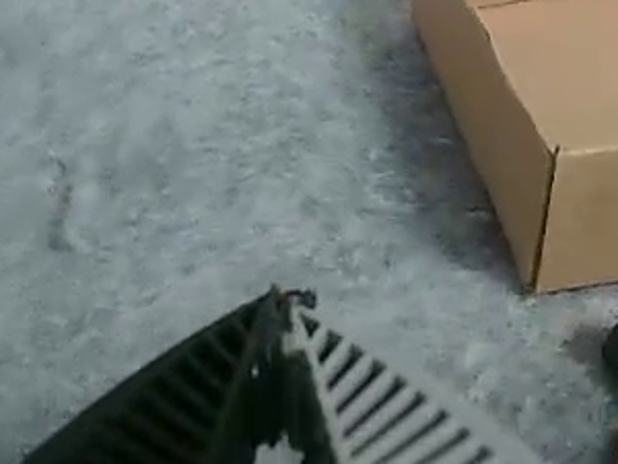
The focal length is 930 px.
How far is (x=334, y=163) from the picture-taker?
0.298 meters

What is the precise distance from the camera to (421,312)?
253mm

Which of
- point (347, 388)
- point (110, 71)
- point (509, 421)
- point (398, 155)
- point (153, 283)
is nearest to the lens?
point (347, 388)

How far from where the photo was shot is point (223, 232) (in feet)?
0.918

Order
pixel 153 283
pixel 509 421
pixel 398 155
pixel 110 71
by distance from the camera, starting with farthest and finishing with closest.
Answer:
pixel 110 71 → pixel 398 155 → pixel 153 283 → pixel 509 421

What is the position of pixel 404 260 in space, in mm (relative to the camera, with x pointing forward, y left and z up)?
(267, -28, -8)

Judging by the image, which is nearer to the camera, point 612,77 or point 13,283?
point 13,283

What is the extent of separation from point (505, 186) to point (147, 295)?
106 mm

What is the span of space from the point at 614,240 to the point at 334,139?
103 millimetres

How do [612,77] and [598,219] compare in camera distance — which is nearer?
[598,219]

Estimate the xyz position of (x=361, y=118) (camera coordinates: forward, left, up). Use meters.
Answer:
(0.315, -0.018, 0.039)

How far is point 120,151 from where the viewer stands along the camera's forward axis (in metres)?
0.310

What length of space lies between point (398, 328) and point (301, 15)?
0.161 m

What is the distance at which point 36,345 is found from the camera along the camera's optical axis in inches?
10.02

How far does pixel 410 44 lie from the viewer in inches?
13.53

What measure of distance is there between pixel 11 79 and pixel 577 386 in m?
0.228

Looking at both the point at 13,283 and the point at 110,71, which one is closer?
the point at 13,283

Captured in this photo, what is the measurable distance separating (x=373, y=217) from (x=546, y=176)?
2.69 inches

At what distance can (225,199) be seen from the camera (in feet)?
0.951

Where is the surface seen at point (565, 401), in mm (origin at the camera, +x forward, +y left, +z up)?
(231, -63, -42)

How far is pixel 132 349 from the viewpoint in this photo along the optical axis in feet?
0.823

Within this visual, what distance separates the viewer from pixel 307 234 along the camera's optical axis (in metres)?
0.277

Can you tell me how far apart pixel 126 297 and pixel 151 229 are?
0.027 m
